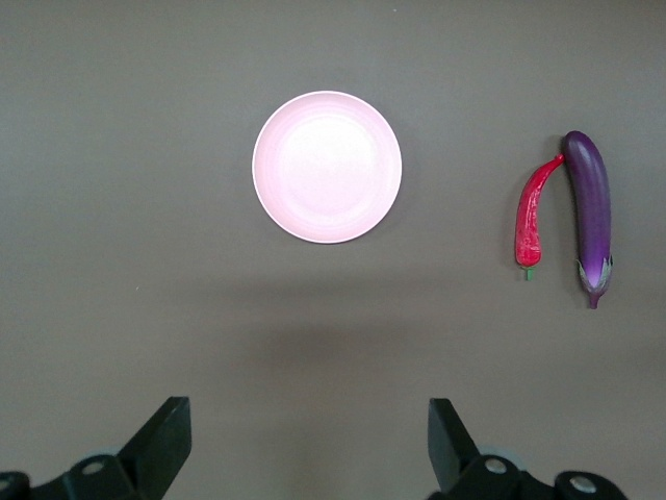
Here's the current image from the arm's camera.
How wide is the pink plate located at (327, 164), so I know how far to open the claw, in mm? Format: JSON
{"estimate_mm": 196}
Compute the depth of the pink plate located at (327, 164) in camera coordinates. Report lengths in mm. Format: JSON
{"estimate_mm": 547}
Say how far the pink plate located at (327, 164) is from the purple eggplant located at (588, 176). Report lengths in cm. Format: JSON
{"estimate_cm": 35.3}
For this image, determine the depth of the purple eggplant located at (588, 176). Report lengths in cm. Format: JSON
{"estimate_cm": 54.0}
